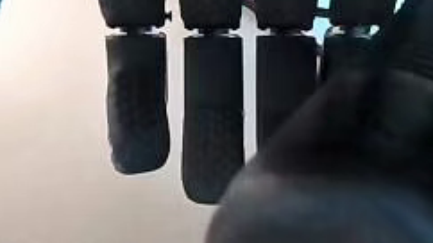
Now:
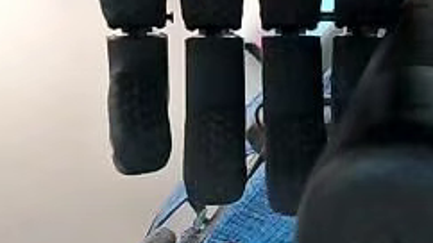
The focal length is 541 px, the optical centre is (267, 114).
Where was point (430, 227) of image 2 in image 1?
on the gripper
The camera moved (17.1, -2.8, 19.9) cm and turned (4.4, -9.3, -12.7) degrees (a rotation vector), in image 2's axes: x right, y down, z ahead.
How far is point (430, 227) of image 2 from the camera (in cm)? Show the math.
Same point in image 1: it moves with the camera, so can't triangulate
Depth by eye ≈ 6.1 cm
